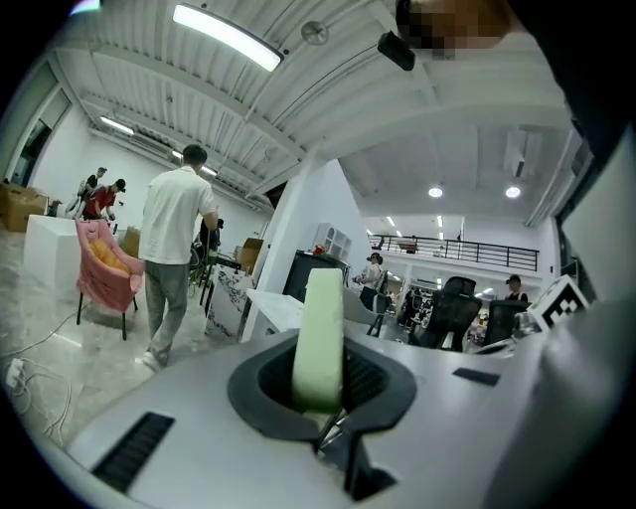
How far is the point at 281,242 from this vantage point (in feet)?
5.393

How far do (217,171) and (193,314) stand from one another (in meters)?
3.105

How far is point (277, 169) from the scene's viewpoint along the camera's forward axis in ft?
8.694

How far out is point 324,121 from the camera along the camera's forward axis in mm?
1517

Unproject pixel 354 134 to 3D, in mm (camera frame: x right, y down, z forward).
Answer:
(418, -1335, 1381)

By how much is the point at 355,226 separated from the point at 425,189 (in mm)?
3816

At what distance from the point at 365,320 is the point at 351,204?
339.4 cm

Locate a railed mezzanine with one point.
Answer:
(457,249)

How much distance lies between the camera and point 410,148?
3.437 m

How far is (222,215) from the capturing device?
12.217 feet

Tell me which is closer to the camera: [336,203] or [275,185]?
[275,185]

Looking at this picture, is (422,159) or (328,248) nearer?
(328,248)

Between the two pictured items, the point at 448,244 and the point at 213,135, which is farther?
the point at 448,244

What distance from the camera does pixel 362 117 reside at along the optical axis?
4.242 ft

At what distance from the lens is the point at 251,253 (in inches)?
92.08

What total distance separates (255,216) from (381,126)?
159.31 inches

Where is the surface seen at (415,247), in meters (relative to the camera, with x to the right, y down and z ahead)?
(4.220, -0.316, 5.695)

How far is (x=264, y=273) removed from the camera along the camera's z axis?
1662mm
